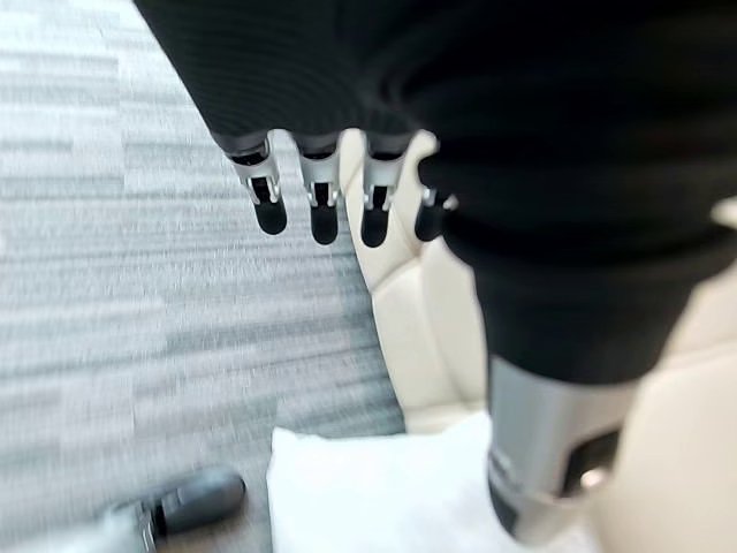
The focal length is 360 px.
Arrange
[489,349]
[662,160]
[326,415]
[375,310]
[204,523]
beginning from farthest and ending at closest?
[375,310] → [326,415] → [204,523] → [489,349] → [662,160]

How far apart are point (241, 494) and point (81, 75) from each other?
835 mm

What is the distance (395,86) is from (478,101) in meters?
0.02

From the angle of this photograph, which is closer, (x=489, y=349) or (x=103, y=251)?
(x=489, y=349)

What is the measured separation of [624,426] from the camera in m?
0.07

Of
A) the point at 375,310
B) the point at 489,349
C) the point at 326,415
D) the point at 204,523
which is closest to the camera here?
the point at 489,349

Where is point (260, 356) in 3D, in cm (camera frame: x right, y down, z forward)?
(-18.6, 9.6, 58.3)

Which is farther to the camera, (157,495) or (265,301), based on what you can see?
(265,301)

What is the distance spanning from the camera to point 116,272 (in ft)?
1.88

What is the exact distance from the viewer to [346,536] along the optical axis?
36.7cm

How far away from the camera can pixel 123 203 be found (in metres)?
0.62

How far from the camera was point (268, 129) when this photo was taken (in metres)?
0.09

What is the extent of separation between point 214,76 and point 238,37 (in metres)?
0.01

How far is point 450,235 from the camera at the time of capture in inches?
2.73

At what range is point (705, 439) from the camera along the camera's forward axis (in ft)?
0.88

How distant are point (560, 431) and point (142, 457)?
0.58 m

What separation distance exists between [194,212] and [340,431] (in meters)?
0.46

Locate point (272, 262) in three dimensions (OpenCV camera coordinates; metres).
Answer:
(-0.187, -0.064, 0.650)

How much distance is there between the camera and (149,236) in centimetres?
61.0

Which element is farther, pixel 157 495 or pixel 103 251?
pixel 103 251

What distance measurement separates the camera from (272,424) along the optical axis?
0.55 meters

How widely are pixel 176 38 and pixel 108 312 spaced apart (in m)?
0.61

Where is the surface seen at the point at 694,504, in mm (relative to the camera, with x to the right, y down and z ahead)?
(228, 147, 253)
